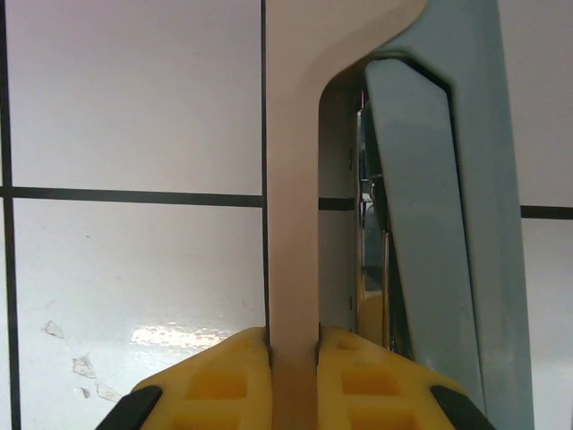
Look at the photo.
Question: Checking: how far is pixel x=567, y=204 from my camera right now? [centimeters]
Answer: Roughly 11.0 cm from the viewpoint.

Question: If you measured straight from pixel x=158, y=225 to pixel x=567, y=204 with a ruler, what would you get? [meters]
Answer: Close to 0.133 m.

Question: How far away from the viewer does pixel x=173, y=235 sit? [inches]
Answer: 4.8 in or so.

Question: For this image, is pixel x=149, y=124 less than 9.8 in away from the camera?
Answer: yes

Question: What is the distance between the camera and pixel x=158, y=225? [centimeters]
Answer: 12.1 cm from the camera.

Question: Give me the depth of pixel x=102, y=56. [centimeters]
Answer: Its depth is about 11.7 cm.

